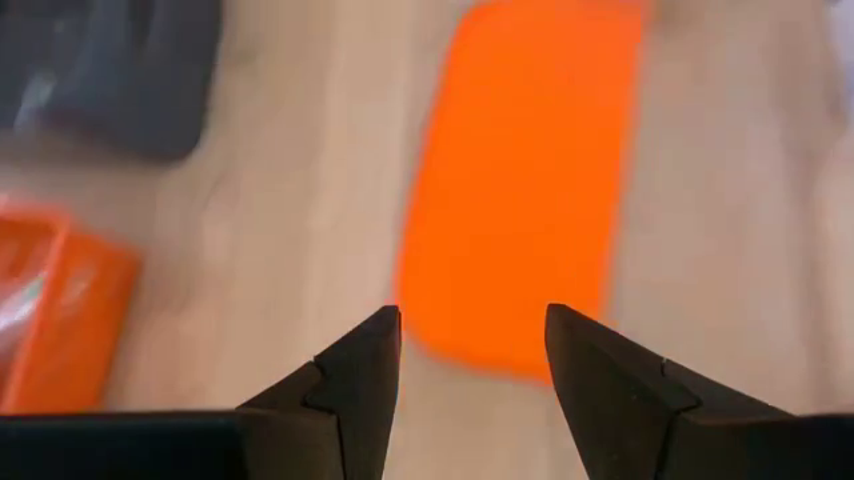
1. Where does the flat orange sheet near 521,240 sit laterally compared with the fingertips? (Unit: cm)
Right: 3.4 centimetres.
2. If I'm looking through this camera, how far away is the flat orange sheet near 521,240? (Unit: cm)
Roughly 21.2 centimetres.
